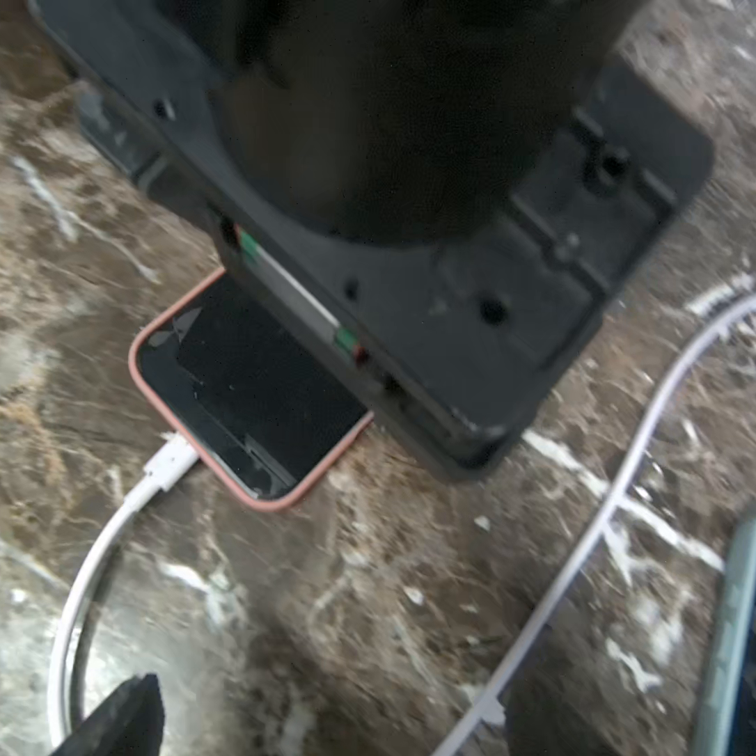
Is the phone at (x=267, y=415) to the gripper's left or to its right?
Answer:
left
How far forward, along the gripper's axis, is the phone at (x=267, y=415) from the tips of the jaws in centimeters? Leave out the unit.
Answer:
8.0
by how far is the phone at (x=267, y=415) above or below the gripper axis in the wrist cam image
Give it in centimeters.
Answer:
up by 2.1
